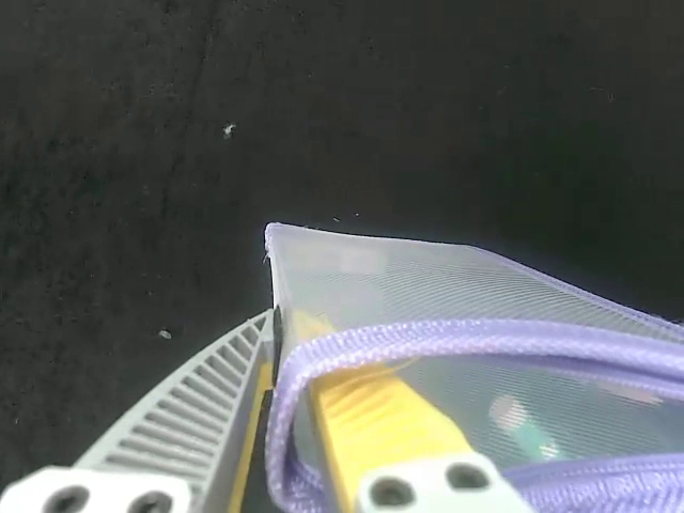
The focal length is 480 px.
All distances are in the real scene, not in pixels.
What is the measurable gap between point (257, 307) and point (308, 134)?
116 millimetres

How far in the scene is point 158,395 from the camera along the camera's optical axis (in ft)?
0.318

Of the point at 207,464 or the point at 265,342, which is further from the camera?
the point at 265,342

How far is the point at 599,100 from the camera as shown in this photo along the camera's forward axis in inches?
13.55

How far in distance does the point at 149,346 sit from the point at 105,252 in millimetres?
62

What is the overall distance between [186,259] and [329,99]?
13.7 centimetres

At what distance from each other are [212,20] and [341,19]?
8.3 cm

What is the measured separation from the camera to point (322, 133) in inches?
12.47

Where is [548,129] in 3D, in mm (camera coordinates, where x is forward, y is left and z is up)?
(342, -153, 84)

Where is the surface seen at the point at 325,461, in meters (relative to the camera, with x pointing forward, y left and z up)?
(0.088, 0.001, -0.038)

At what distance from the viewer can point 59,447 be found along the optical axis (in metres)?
0.289

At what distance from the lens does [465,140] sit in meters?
0.333

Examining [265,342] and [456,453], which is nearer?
[456,453]

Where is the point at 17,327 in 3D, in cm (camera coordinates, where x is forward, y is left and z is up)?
(28.7, 18.4, -4.6)

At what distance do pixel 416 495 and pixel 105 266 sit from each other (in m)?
0.269

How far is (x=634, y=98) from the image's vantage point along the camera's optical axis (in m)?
0.344

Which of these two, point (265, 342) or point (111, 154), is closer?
point (265, 342)

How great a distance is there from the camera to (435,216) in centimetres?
32.7

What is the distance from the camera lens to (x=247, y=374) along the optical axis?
105 mm

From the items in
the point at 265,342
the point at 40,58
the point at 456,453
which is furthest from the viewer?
the point at 40,58

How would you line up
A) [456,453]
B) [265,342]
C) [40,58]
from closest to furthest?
[456,453]
[265,342]
[40,58]

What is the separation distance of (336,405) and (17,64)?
1.001 ft

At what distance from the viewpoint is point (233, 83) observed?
0.308 metres
